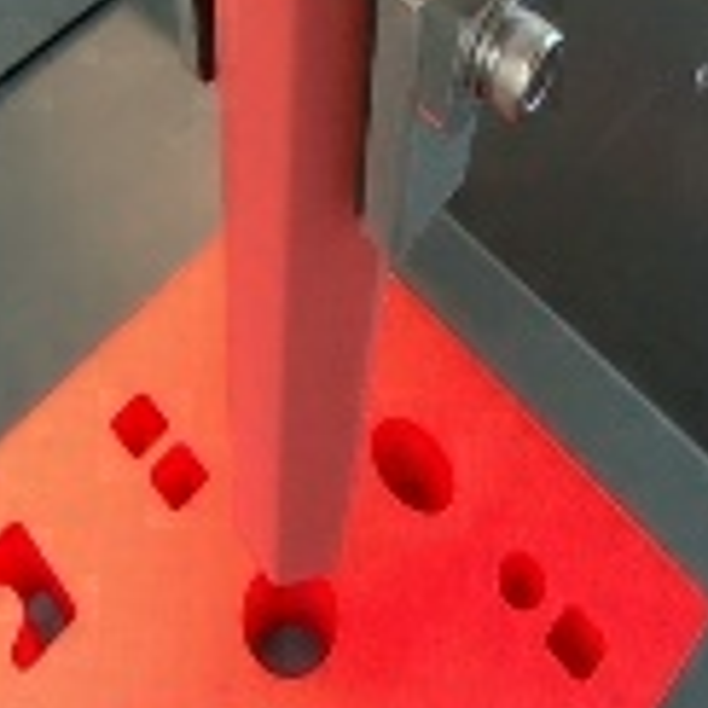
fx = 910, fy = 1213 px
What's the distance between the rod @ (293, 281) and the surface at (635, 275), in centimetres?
30.5 centimetres
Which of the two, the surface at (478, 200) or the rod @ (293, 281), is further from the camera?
The surface at (478, 200)
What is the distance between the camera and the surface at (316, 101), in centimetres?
12.5 centimetres
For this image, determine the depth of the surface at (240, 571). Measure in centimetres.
34.5 centimetres
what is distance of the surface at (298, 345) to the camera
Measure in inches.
6.4 inches
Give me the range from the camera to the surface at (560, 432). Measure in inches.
17.3 inches
